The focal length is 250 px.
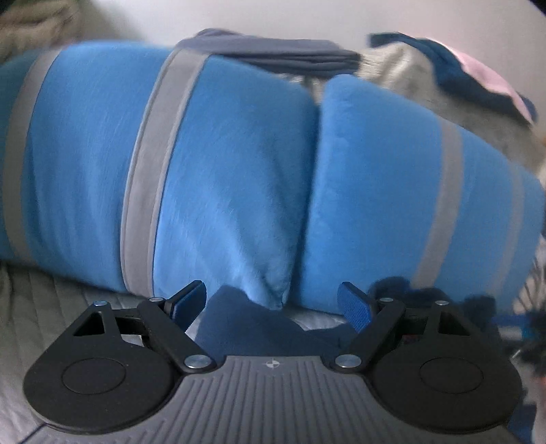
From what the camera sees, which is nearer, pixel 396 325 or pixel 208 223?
pixel 396 325

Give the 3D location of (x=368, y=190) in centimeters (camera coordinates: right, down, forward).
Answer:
(11.8, -4.8, 30.0)

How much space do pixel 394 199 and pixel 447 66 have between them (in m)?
0.299

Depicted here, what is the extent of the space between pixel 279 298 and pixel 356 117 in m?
0.253

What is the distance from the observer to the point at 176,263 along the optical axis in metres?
0.276

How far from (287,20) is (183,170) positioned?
461 mm

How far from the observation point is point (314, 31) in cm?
44.1

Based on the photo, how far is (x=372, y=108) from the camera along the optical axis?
0.286m

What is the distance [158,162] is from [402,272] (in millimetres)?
342

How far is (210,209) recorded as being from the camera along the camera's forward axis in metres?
0.264

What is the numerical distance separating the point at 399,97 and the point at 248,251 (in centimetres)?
30.2

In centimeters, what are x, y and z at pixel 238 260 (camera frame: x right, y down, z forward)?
(-4.1, 3.6, 28.6)

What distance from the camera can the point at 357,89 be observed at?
0.286 meters

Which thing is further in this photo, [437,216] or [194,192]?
[437,216]

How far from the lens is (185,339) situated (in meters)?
0.071

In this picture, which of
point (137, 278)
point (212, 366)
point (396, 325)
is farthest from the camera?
point (137, 278)

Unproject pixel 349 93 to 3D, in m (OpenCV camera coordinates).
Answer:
(0.098, -0.177, 0.287)

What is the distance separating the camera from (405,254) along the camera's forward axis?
321mm

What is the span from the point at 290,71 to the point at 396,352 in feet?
1.300

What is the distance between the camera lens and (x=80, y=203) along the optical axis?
0.729 feet

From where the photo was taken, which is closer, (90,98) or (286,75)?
(90,98)

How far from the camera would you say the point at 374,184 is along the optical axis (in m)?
0.298

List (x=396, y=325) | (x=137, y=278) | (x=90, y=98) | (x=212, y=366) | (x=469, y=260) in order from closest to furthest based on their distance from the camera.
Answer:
(x=212, y=366) < (x=396, y=325) < (x=90, y=98) < (x=137, y=278) < (x=469, y=260)
